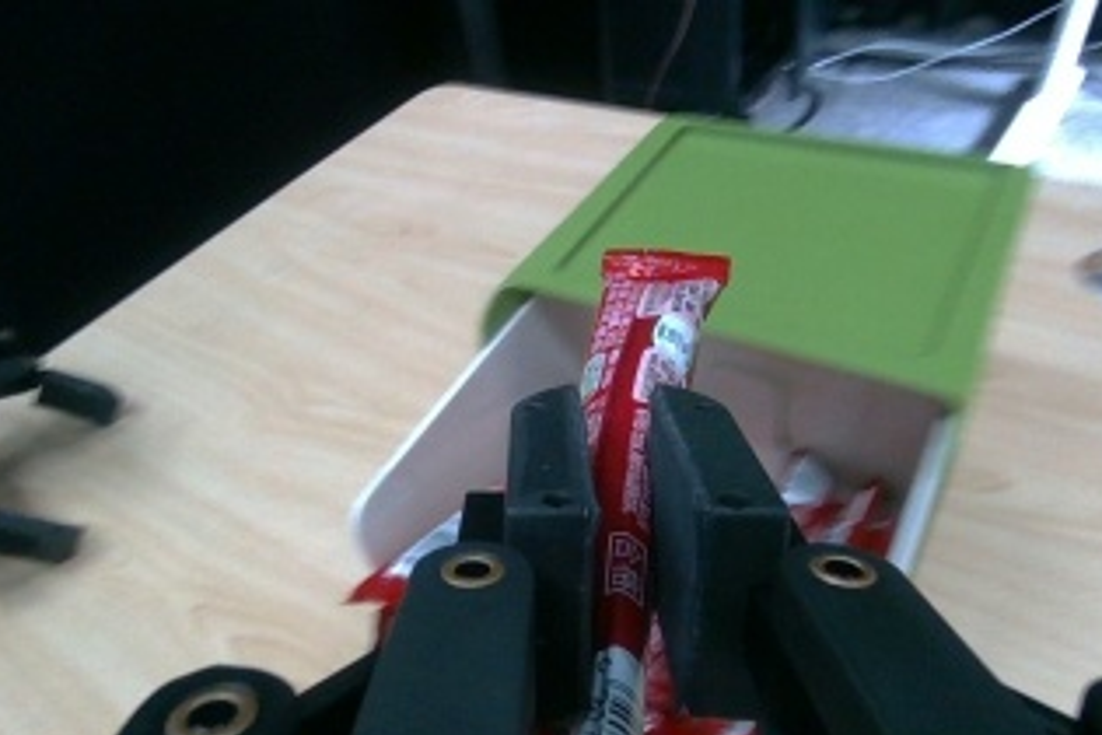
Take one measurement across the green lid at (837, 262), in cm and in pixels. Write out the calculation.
Real size ≈ 13.4 cm
Opposite edges: (566, 221), (995, 286)
Apparent size = √((995 − 566)² + (286 − 221)²) = 434 px
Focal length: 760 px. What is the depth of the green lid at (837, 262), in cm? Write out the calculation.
Depth = focal length × real size ÷ apparent size = 760 × 13.4 ÷ 434 = 23.5 cm
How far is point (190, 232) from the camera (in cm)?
118.2
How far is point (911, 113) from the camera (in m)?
1.634
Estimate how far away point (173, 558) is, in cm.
35.7
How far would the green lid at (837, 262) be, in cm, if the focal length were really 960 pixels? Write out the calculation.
Depth = focal length × real size ÷ apparent size = 960 × 13.4 ÷ 434 = 29.6 cm
